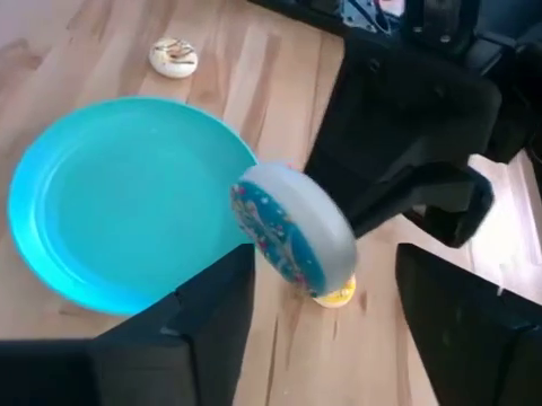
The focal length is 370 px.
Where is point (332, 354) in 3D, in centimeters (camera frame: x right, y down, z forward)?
(5.5, 13.5, 32.1)

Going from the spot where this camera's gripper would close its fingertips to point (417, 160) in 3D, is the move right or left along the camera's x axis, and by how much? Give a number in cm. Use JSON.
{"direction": "right", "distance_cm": 3.2}

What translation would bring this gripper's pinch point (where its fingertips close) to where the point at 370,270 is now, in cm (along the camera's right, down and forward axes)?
(8.4, 5.0, 26.1)

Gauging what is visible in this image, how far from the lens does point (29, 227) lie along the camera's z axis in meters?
0.28

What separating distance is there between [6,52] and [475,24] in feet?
1.35

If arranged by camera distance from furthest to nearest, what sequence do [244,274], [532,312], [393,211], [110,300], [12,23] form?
[12,23], [110,300], [393,211], [244,274], [532,312]

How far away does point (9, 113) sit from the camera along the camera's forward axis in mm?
338

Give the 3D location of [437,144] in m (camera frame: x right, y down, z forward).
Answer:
(0.058, -0.020, 0.123)

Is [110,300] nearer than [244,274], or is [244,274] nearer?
[244,274]

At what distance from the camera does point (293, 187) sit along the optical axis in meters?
0.11

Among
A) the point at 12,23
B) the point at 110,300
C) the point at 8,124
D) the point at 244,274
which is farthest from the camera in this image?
the point at 12,23

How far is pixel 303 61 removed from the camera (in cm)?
47.5

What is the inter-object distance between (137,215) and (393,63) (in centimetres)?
26.0

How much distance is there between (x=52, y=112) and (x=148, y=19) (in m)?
0.16

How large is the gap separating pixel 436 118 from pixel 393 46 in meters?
0.03

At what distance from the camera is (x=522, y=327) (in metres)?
0.06

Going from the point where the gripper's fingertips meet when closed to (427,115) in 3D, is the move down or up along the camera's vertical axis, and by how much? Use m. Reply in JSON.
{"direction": "up", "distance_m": 0.048}

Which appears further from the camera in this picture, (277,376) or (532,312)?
(277,376)

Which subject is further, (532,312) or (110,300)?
(110,300)

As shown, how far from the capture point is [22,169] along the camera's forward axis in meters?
0.30

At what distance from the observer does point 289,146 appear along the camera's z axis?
40.9 cm

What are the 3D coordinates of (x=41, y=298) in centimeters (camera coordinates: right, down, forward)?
(-16.9, 7.1, 28.3)

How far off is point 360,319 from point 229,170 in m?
0.19

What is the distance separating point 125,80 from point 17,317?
0.24 m

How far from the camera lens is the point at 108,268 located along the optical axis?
0.975ft

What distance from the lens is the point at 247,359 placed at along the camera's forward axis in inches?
11.87

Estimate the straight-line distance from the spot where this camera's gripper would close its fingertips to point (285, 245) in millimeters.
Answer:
18
